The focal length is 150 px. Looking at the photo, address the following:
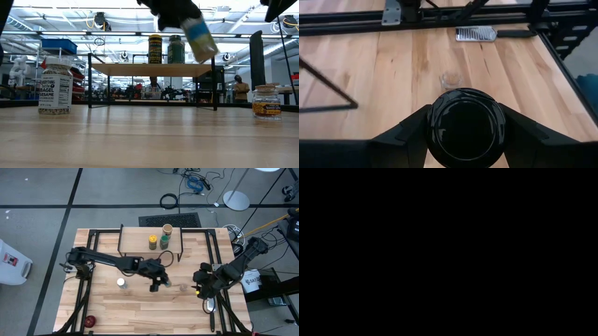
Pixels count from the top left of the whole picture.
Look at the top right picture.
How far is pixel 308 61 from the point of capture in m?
0.365

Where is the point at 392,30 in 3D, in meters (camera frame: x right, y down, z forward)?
(-0.163, -0.157, 0.431)

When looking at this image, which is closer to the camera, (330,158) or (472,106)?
(330,158)

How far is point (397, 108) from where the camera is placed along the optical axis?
30.7 centimetres

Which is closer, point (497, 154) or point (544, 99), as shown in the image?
point (497, 154)

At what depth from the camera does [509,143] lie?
0.265ft

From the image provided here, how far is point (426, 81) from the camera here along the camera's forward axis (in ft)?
1.124

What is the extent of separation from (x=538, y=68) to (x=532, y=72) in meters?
0.019

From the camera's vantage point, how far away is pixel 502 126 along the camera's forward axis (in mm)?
79

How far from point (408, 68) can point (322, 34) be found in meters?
0.278

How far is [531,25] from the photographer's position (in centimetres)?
45.0

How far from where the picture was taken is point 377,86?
0.332 meters

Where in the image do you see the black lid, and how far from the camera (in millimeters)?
(467, 123), 78 millimeters

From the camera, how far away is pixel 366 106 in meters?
0.307

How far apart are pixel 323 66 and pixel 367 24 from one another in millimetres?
156

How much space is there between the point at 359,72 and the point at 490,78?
1.002ft

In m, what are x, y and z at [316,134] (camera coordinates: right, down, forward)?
(-0.246, 0.091, 0.275)

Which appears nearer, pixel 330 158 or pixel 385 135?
pixel 330 158
